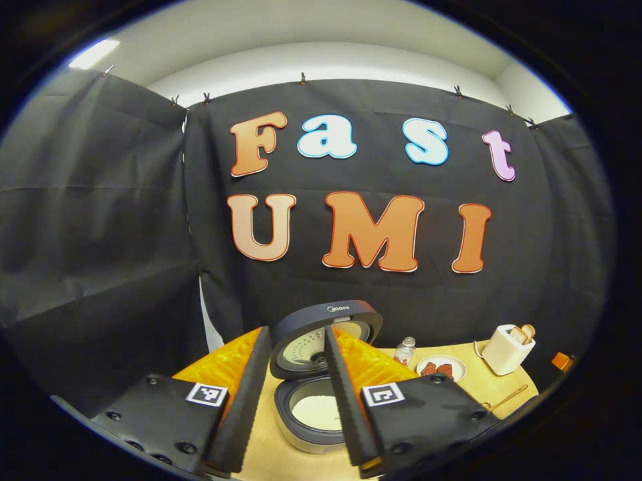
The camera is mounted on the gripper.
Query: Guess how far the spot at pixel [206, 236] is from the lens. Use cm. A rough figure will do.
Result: Its depth is about 91cm.
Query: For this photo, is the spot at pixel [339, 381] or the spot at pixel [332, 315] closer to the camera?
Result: I'd say the spot at pixel [339, 381].
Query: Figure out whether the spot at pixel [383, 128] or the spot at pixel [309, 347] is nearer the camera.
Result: It looks like the spot at pixel [309, 347] is nearer.
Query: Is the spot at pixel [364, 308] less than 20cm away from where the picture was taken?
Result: No
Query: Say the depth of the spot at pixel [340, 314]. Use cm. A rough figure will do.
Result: Approximately 31cm.
